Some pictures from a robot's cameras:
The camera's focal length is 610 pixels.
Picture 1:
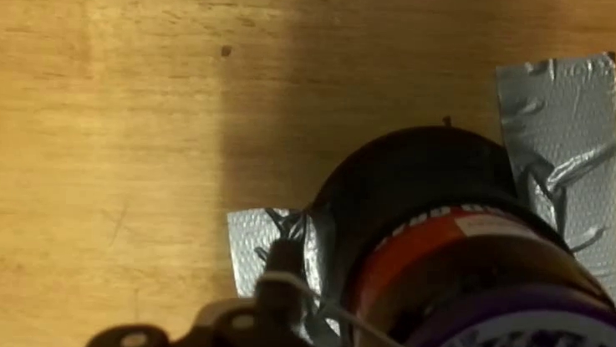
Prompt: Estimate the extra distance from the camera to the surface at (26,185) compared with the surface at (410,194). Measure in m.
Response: 0.056 m

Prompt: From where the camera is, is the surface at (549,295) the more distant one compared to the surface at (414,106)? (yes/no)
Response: no

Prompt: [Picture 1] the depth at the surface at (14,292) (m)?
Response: 0.266 m

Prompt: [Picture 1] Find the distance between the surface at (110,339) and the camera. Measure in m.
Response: 0.108 m

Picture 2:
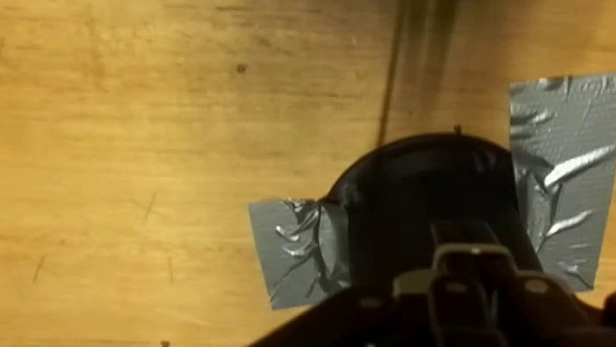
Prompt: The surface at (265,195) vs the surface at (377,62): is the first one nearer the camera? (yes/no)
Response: no

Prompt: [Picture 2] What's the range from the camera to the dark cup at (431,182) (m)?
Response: 0.238 m

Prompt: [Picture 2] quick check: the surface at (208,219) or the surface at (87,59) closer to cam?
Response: the surface at (87,59)

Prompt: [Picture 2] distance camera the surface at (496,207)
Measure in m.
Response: 0.235 m

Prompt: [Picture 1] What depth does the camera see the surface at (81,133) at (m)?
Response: 0.251 m

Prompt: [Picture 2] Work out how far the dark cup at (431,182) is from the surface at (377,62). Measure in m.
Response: 0.052 m

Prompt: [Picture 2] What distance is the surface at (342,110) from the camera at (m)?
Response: 0.250 m

